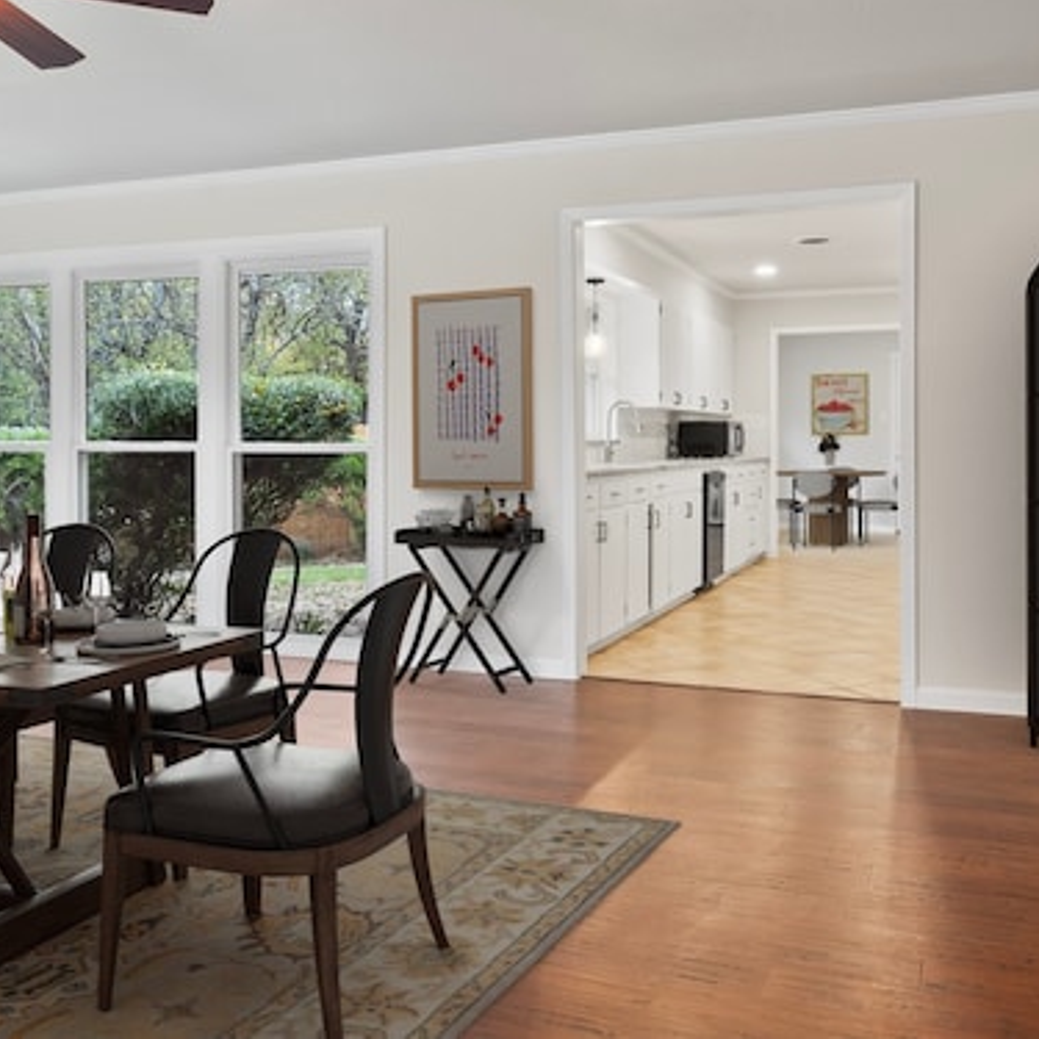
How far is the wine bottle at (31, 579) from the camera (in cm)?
300.2
